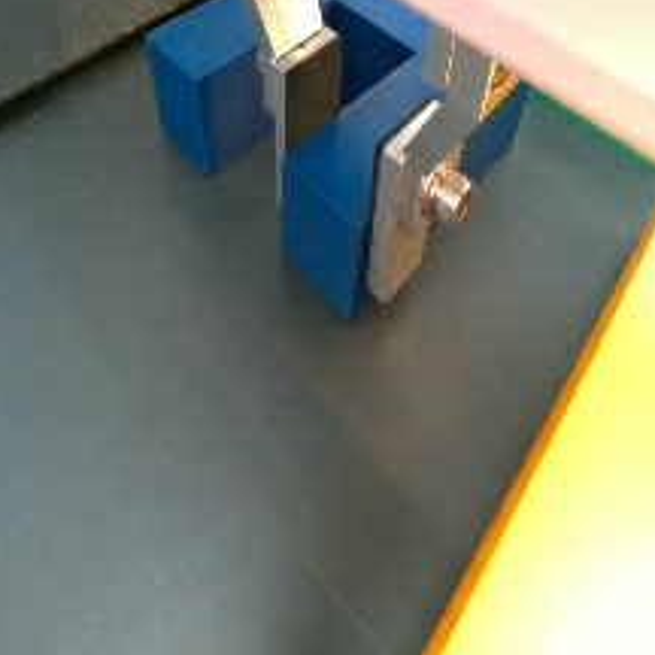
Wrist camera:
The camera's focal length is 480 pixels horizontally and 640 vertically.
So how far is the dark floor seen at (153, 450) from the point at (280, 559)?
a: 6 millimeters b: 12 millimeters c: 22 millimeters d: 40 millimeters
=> d
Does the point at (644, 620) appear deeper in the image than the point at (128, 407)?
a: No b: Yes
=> a
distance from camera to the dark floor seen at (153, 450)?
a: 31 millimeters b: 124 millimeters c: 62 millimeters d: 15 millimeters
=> b
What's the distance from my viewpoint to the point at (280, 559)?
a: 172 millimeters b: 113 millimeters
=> b
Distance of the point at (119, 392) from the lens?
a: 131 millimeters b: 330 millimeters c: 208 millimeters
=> a
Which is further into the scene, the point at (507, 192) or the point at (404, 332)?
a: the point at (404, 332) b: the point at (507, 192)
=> b
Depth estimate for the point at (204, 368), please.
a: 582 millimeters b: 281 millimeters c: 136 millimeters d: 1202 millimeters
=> c
